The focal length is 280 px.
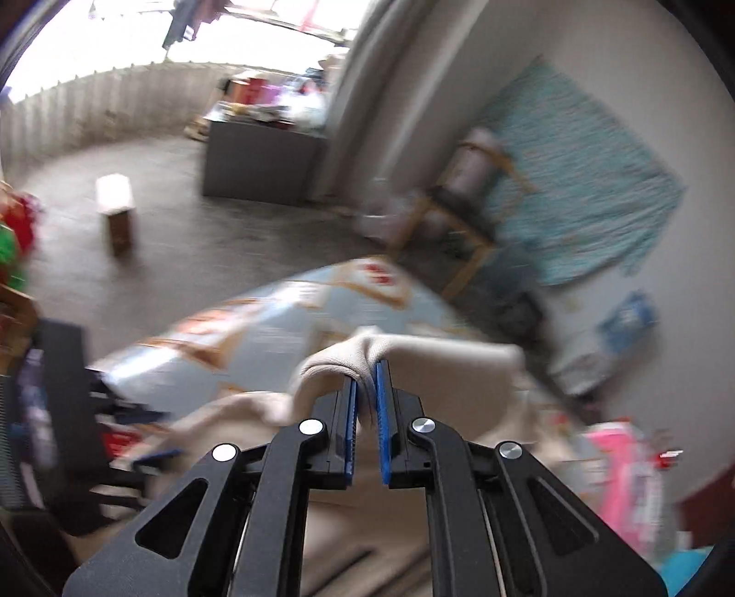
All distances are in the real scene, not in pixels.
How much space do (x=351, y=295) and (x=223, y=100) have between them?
1.277 meters

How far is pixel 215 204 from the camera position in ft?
3.739

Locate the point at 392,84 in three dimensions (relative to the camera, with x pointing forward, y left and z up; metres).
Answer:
(1.181, -0.155, 1.182)

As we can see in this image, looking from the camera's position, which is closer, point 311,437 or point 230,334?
point 311,437

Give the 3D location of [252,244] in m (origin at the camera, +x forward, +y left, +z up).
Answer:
(1.078, 0.459, 0.239)

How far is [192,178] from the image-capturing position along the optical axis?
1194 millimetres

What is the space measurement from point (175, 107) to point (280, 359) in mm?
2292

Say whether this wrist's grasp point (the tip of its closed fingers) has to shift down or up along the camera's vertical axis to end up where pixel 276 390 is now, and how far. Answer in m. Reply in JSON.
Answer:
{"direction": "down", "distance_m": 0.057}

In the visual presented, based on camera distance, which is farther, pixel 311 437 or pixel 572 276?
pixel 572 276

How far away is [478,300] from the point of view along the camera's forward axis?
1.577m

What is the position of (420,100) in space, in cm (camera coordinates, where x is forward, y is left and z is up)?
(113.3, -28.1, 102.2)

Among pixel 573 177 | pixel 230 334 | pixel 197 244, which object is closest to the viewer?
pixel 230 334

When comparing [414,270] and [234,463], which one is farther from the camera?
[414,270]

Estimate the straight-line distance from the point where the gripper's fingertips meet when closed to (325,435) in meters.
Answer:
0.055

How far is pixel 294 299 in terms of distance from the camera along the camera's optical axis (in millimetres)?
388

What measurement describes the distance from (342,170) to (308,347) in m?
1.470

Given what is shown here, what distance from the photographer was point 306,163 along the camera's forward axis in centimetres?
119.7

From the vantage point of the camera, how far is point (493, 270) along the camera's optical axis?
5.218ft

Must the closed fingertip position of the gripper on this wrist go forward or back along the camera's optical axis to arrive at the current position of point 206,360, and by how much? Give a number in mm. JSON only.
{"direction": "forward", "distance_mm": 137}

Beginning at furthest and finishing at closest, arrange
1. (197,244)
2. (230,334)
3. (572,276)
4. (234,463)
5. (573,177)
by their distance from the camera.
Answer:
(572,276) > (573,177) > (197,244) > (230,334) > (234,463)

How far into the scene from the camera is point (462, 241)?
1.704m

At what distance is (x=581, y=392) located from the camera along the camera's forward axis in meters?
1.411

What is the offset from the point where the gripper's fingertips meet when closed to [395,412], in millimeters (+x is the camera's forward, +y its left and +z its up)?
(-41, -9, 0)

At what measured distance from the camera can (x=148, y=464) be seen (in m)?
0.140

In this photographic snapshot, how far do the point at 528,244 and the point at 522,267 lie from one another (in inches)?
7.50

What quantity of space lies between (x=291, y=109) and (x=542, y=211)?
4.919ft

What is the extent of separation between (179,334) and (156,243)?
2.825 feet
